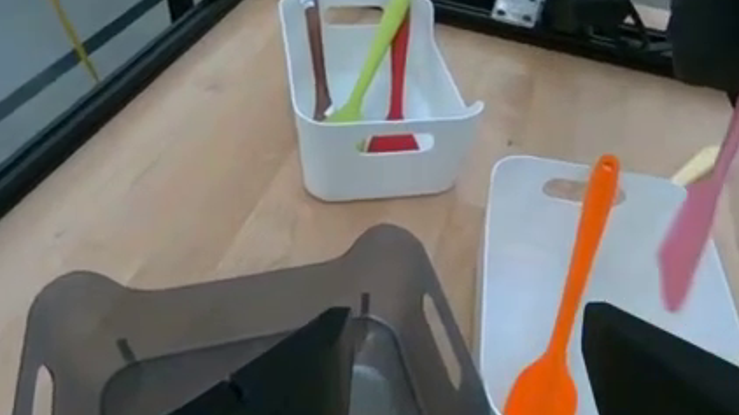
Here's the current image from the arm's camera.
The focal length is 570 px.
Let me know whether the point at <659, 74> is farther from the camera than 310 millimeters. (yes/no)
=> yes
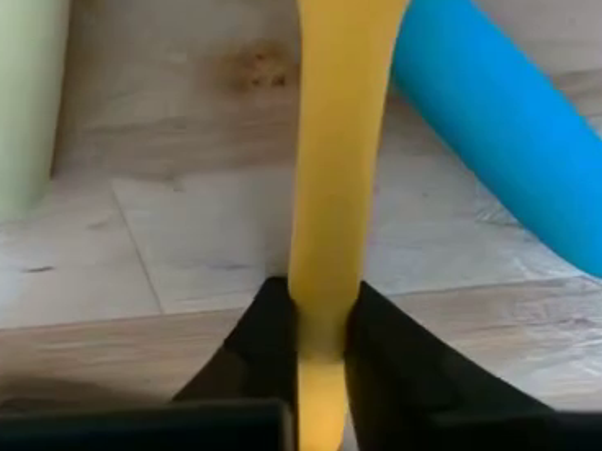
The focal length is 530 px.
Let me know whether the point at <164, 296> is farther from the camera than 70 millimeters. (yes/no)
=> yes
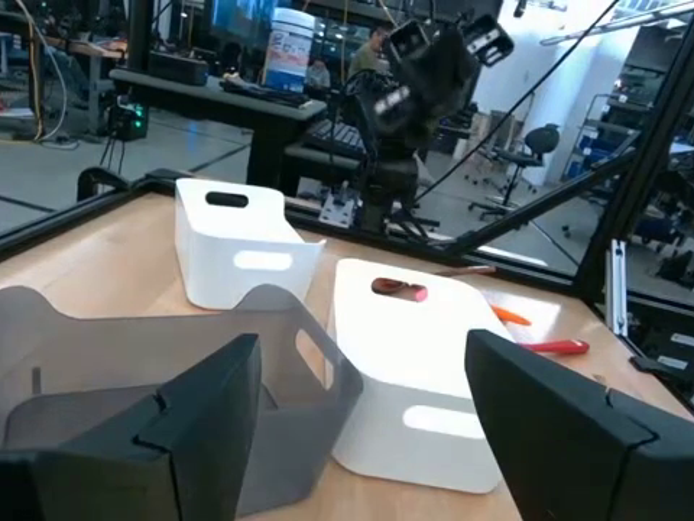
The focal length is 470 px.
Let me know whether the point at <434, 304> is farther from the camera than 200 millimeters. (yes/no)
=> yes
